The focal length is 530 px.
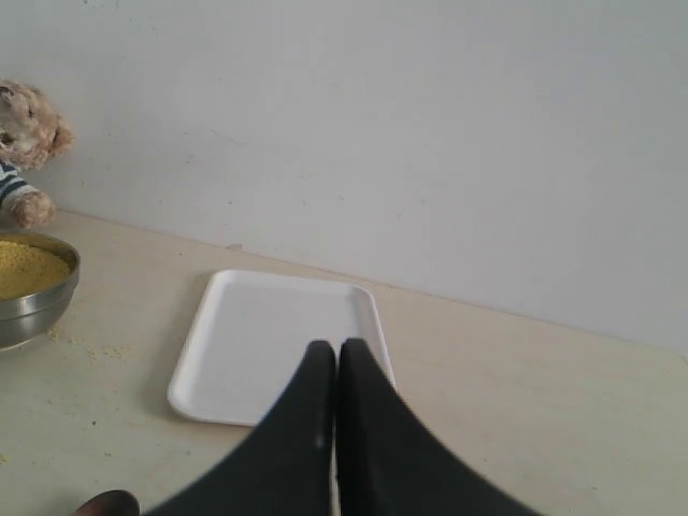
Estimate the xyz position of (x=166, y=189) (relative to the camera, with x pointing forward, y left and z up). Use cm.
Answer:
(70.7, 23.4, 6.1)

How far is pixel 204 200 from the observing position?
0.704 m

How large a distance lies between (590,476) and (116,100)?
2.147 ft

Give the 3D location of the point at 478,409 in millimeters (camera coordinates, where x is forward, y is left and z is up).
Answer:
(495, -127, -161)

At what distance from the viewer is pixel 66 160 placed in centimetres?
71.7

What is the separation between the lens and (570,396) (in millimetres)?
543

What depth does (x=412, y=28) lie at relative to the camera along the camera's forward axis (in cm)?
57.6

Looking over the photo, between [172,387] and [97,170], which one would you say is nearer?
[172,387]

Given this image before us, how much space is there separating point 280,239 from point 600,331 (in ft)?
1.404

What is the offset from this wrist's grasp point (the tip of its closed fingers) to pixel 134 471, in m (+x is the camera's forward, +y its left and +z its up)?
(0.245, 0.141, -0.129)

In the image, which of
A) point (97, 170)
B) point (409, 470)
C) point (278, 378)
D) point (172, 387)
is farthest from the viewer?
point (97, 170)

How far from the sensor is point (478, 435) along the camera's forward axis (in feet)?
1.510

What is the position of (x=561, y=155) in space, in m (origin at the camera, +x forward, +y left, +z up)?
(0.600, -0.247, 0.090)

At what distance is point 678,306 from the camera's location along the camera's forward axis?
25.51 inches

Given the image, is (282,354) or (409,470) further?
(282,354)

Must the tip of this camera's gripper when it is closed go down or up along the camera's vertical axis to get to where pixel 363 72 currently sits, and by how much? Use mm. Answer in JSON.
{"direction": "up", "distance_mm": 217}

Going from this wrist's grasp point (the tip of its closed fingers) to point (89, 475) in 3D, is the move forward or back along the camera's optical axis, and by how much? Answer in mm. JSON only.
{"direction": "forward", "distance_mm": 235}

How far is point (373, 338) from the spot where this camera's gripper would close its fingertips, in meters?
0.454

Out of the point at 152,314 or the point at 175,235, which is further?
the point at 175,235

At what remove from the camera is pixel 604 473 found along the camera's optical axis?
44.6cm

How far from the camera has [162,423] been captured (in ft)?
1.346

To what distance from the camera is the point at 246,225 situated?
0.707 metres

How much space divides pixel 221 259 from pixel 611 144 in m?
0.482

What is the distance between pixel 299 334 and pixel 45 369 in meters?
0.230

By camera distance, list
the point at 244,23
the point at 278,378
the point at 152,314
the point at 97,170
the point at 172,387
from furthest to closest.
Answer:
the point at 97,170 → the point at 244,23 → the point at 152,314 → the point at 278,378 → the point at 172,387

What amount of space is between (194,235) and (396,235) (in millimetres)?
276
